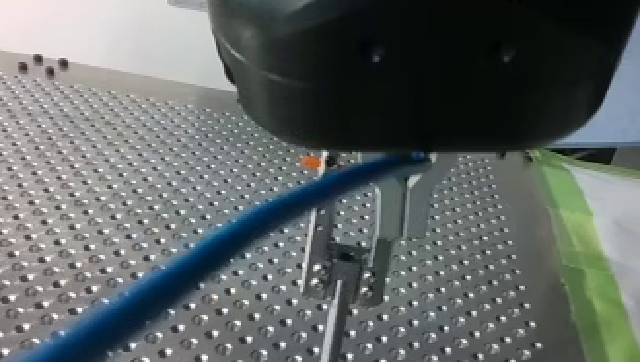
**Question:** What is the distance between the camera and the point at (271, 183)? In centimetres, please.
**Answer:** 51.6

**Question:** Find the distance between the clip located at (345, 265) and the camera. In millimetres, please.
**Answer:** 222

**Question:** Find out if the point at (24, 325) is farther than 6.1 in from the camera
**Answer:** Yes

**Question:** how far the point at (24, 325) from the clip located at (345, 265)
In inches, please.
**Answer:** 8.5

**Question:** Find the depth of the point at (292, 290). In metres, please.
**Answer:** 0.391

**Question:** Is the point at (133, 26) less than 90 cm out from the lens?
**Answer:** No

